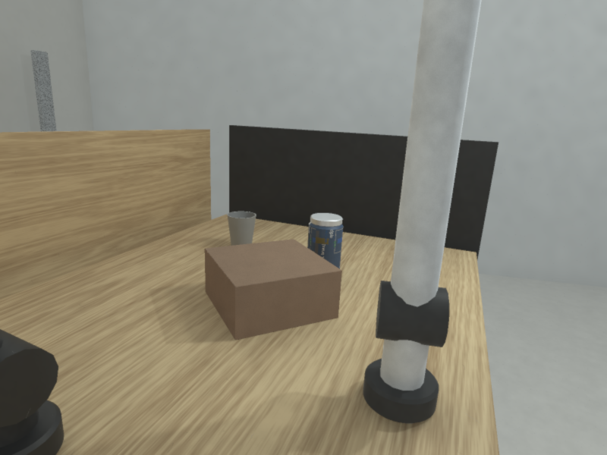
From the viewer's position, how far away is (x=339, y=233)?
89.6 centimetres

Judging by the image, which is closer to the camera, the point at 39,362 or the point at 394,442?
the point at 39,362

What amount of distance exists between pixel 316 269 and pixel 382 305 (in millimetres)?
250

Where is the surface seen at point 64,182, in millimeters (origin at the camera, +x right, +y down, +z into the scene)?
(-547, -104, 904)

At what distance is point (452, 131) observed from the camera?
412 mm

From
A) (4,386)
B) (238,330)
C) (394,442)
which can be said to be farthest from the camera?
(238,330)

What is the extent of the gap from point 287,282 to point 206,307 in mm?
189

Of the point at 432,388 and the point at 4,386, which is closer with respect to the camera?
the point at 4,386

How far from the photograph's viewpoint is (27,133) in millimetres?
811

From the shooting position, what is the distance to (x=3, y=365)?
13.94 inches

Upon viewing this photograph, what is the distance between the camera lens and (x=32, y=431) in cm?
40.1

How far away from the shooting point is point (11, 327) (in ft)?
2.12

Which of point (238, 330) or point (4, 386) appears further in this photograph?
point (238, 330)

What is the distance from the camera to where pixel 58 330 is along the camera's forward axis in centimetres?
64.7

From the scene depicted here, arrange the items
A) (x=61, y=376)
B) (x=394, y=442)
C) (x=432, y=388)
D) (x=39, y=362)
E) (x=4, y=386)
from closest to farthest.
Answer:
(x=4, y=386) → (x=39, y=362) → (x=394, y=442) → (x=432, y=388) → (x=61, y=376)

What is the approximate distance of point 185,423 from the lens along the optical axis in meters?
0.47

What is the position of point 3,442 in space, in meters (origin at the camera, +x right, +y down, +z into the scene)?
(-0.290, 0.208, 0.381)

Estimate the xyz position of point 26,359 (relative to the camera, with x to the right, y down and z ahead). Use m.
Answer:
(-0.261, 0.124, 0.372)

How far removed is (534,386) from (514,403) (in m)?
0.21

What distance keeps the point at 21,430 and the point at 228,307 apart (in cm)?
32.1

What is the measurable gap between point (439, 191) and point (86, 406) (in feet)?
1.62

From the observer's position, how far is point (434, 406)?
49.4 centimetres

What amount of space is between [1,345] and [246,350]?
1.065ft
